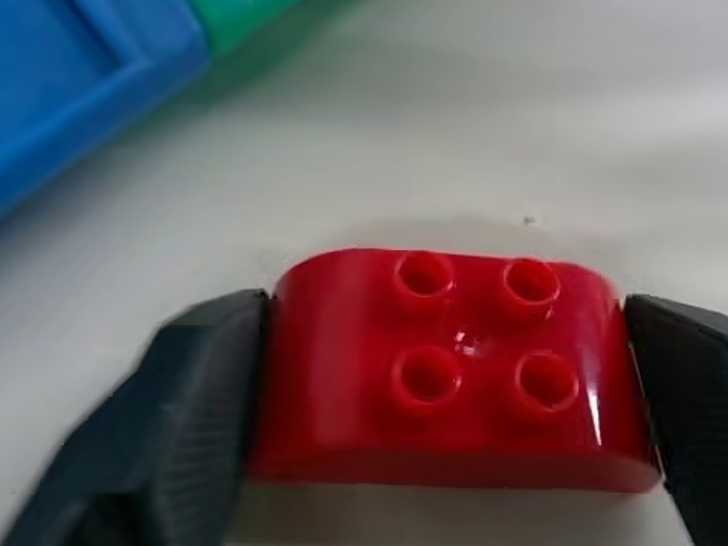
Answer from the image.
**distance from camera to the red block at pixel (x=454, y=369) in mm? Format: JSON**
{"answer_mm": 81}

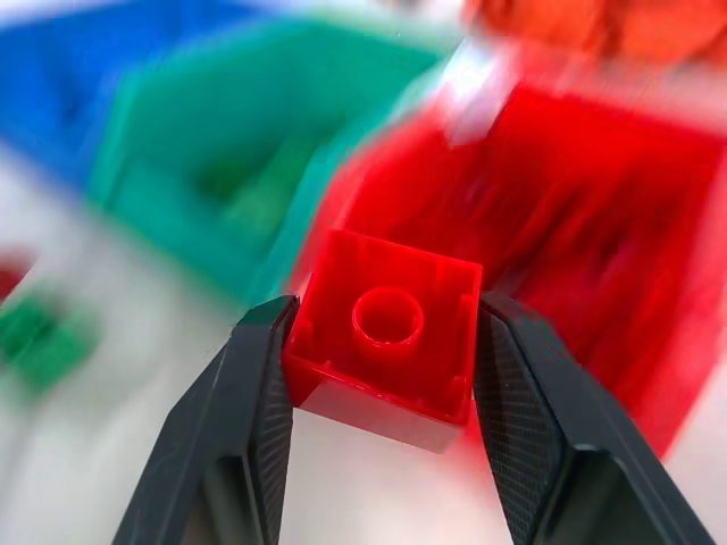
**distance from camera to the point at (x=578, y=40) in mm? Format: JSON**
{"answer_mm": 379}

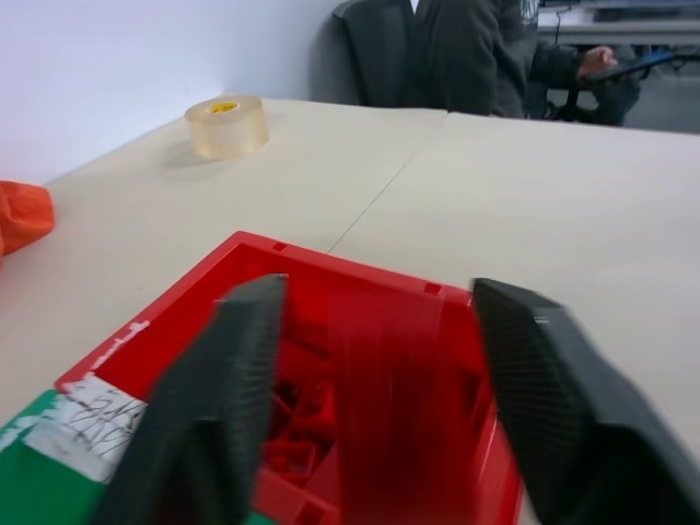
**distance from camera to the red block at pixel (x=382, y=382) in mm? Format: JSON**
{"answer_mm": 100}

